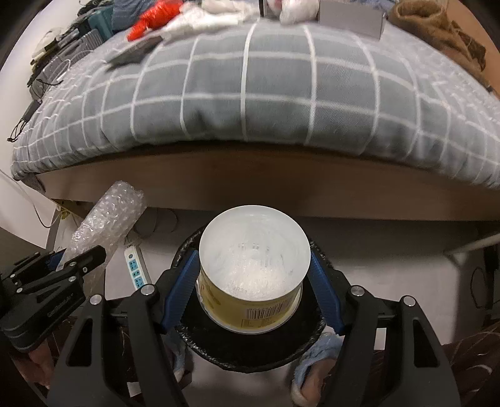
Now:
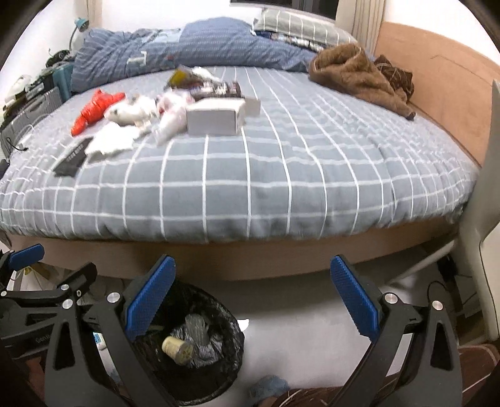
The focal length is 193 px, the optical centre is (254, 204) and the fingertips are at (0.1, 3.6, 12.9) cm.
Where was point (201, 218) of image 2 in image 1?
[372, 113]
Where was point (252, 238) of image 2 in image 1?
[409, 158]
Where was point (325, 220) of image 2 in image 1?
[465, 158]
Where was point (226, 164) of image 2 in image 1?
[388, 61]
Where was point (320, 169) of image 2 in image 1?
[459, 103]
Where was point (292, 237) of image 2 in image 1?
[438, 167]
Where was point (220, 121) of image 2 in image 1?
[362, 19]
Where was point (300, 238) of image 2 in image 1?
[443, 171]
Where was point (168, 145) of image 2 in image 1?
[301, 26]
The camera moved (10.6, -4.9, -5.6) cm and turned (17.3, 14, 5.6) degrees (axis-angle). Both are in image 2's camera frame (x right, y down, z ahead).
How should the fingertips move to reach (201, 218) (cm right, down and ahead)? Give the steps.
Match in image 1: (372, 113)
Lens distortion: too large to triangulate
Depth ≈ 19.9 cm
Right of the camera ≈ -5.7 cm
Down from the camera ≈ 1.5 cm
Offset = (right, down, depth) − fingertips = (-5.7, 1.5, 19.9) − (0.1, 3.6, 12.9) = (-5.8, -2.1, 7.0) cm
Between the fingers? no
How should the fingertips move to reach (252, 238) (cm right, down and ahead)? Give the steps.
Match in image 1: (409, 158)
Lens distortion: too large to triangulate
Depth ≈ 22.5 cm
Right of the camera = (x − centre x) × depth ÷ focal length = (252 − 254) × 22.5 ÷ 193 = -0.2 cm
Down from the camera = (y − centre y) × depth ÷ focal length = (238 − 204) × 22.5 ÷ 193 = 4.0 cm
Offset = (right, down, depth) − fingertips = (-0.2, 4.0, 22.5) − (0.1, 3.6, 12.9) = (-0.3, 0.4, 9.6) cm
Between the fingers? no
